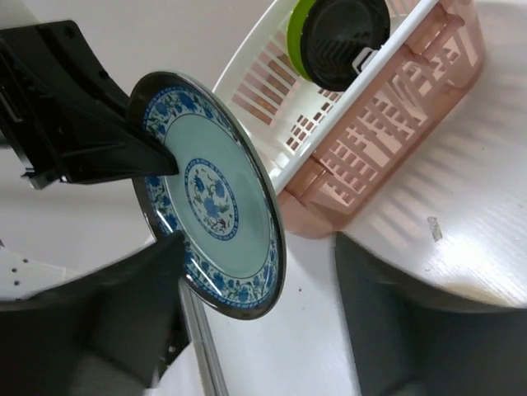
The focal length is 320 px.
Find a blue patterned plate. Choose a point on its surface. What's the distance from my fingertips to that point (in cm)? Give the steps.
Where the fingertips would meet: pixel (257, 237), depth ~ 14.9 cm
Blue patterned plate: pixel (220, 200), depth ~ 18.5 cm
Ahead = object depth - fingertip depth = 18.5 - 14.9 = 3.6 cm
Right of the fingertips ~ -2.3 cm
Down from the fingertips ~ -1.7 cm
Total distance = sqrt(ahead**2 + right**2 + down**2) = sqrt(3.6**2 + (-2.3)**2 + (-1.7)**2) = 4.6 cm
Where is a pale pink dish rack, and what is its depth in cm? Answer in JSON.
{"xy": [330, 148], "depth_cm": 33.4}
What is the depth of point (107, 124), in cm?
20.8
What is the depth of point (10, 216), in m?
0.736
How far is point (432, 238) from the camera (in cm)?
36.6
